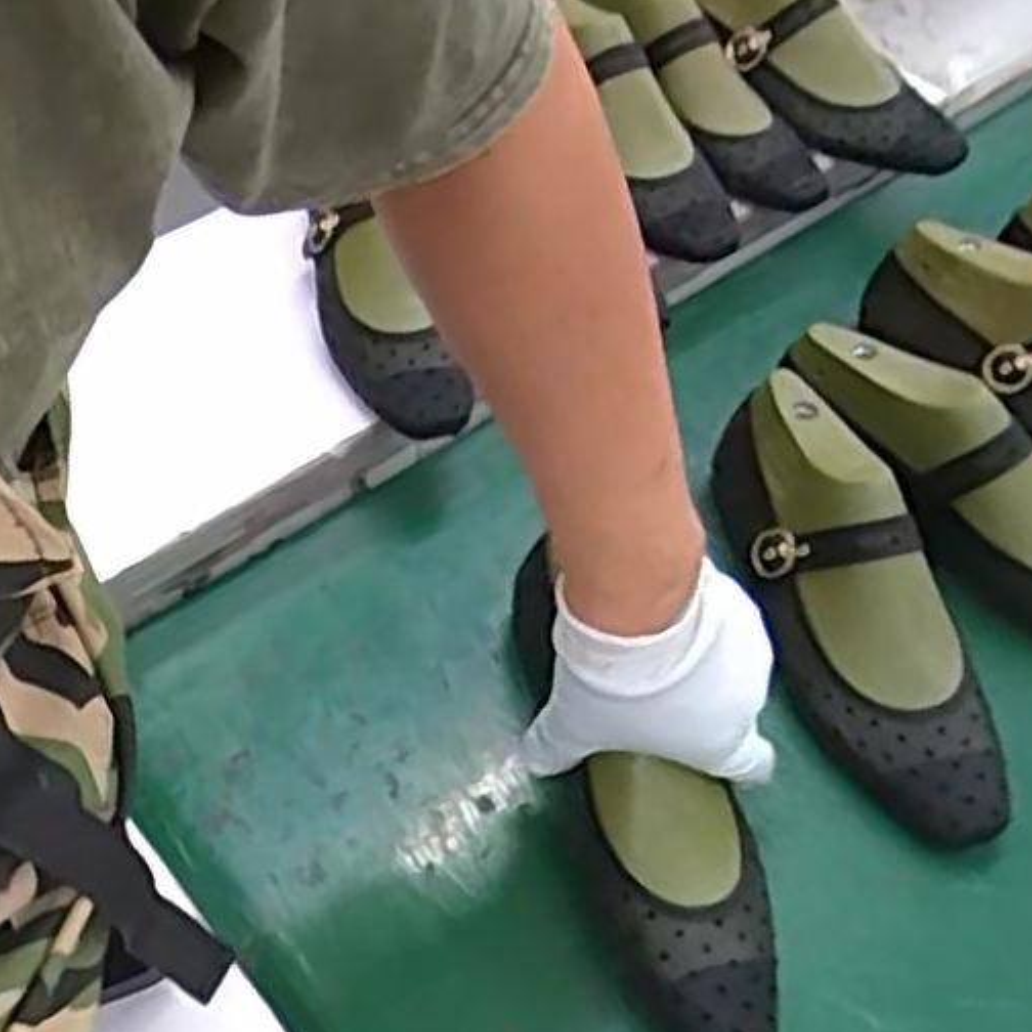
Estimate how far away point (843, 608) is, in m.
0.676
